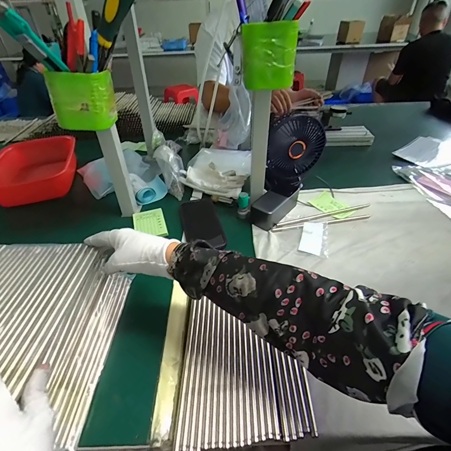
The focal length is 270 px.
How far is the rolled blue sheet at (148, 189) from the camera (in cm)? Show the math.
Edge pixels: (133, 189), (167, 189)
Real size across the view ≈ 9.0 cm
Size in pixels = 167 - 133 = 34 px
Distance = focal length * real size / size in pixels = 270 * 9.0 / 34 = 71.5 cm
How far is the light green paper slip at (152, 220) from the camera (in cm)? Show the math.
Edge pixels: (133, 223), (166, 223)
Real size across the view ≈ 7.4 cm
Size in pixels = 166 - 133 = 33 px
Distance = focal length * real size / size in pixels = 270 * 7.4 / 33 = 60.5 cm
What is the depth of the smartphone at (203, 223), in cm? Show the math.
Edge pixels: (205, 198), (219, 249)
Real size across the view ≈ 11.9 cm
Size in pixels = sqrt((219 - 205)^2 + (249 - 198)^2) = 53 px
Distance = focal length * real size / size in pixels = 270 * 11.9 / 53 = 60.6 cm
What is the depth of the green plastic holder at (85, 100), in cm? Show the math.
Edge pixels: (49, 97), (115, 97)
Real size across the view ≈ 10.3 cm
Size in pixels = 115 - 49 = 66 px
Distance = focal length * real size / size in pixels = 270 * 10.3 / 66 = 42.1 cm
